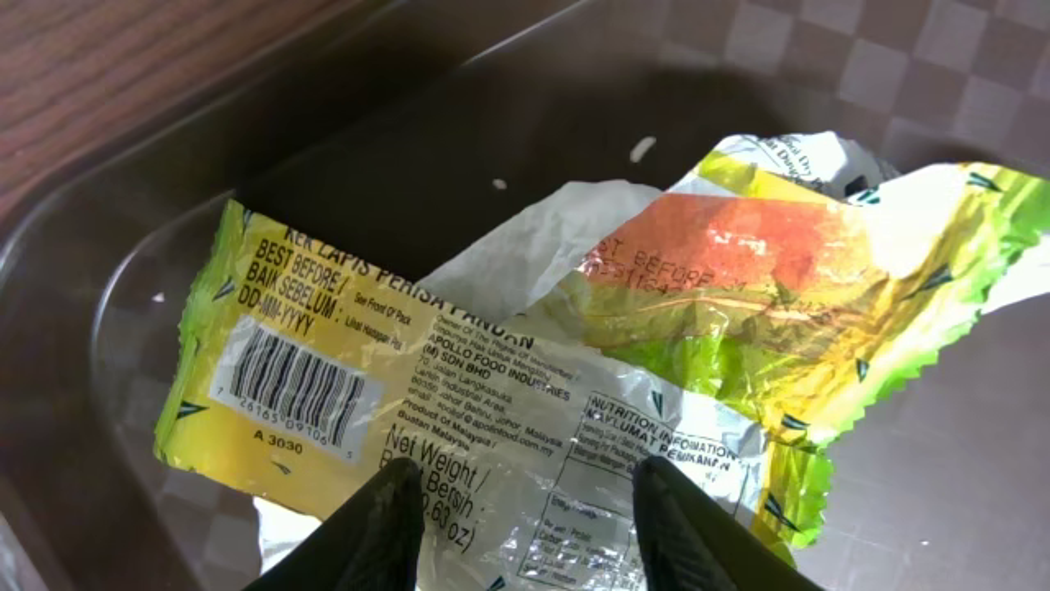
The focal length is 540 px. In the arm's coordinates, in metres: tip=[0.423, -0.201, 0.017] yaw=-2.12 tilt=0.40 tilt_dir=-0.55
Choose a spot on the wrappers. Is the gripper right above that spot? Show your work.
Wrappers: pixel (542, 378)
Spot straight below the gripper: (524, 484)
Offset right in the picture: about 0.002 m
Offset up in the picture: about 0.021 m
Picture right, in the arm's axes = (cos(yaw), sin(yaw)) = (cos(-2.12), sin(-2.12)) = (-0.522, -0.853)
Picture up, in the arm's axes = (-sin(yaw), cos(yaw)) = (0.853, -0.522)
Move = offset right * picture right + offset up * picture up = 0.002 * (-0.522, -0.853) + 0.021 * (0.853, -0.522) = (0.017, -0.013) m
Target = tip + move = (0.423, -0.201) + (0.017, -0.013) = (0.440, -0.214) m
Length of the move = sqrt(0.017^2 + (-0.013)^2) = 0.021 m
Lined up (within 0.02 m)? 0.021 >= 0.02, so no
